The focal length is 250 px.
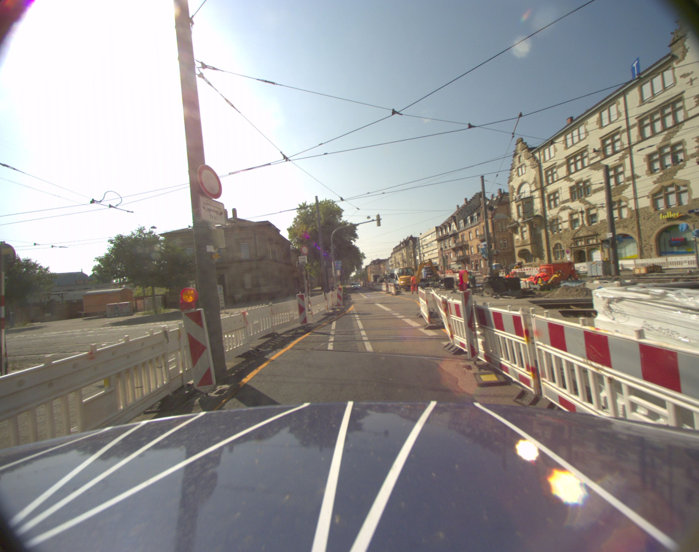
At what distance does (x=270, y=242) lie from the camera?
34397 mm

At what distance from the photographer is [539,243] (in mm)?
37501

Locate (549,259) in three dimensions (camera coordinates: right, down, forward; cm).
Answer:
(2930, -275, 3615)

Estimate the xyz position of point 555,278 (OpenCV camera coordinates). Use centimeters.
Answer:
(1012, -1, 1215)

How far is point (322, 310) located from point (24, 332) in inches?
1035

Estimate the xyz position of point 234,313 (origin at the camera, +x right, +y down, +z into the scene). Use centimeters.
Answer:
(-927, 272, 1950)

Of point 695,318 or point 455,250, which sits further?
point 455,250

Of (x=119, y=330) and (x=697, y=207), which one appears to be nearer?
(x=119, y=330)

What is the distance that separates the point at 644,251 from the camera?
24.8 m

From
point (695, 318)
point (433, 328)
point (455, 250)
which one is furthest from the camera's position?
point (455, 250)

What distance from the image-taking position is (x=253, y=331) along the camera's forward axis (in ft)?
23.2

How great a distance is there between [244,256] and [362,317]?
2574 cm

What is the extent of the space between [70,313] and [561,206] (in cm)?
6459

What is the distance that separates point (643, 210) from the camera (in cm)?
2459

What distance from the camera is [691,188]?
69.1 feet

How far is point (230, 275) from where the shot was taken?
31.9 meters

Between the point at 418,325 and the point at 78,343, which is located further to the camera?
the point at 78,343

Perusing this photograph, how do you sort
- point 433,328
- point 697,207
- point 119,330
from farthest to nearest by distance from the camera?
point 697,207 > point 119,330 > point 433,328

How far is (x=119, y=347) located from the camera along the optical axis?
9325mm

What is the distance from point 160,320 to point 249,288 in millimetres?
12394

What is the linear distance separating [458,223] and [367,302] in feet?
175

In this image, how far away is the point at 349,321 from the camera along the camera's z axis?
1025 cm

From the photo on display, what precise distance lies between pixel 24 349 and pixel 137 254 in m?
14.0
